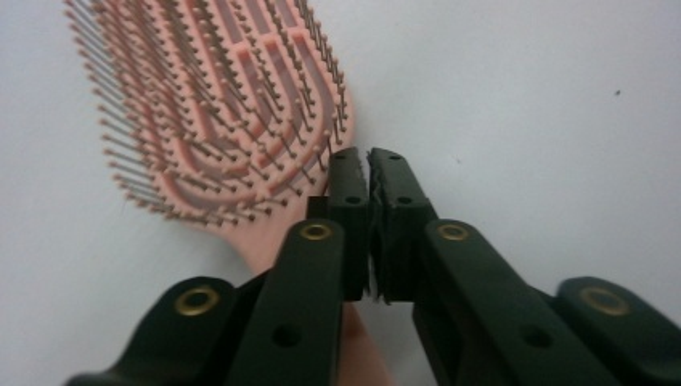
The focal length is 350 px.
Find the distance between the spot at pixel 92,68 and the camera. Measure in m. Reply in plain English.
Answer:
Around 0.134 m.
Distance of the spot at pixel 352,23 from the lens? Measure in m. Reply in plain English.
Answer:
The depth is 0.128 m.
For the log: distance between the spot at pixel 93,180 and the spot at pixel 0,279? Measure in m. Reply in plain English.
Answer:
That's roughly 0.045 m.
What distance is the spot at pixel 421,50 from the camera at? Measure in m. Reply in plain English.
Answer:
0.123 m or so.
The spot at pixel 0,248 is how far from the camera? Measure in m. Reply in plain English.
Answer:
Roughly 0.124 m from the viewpoint.
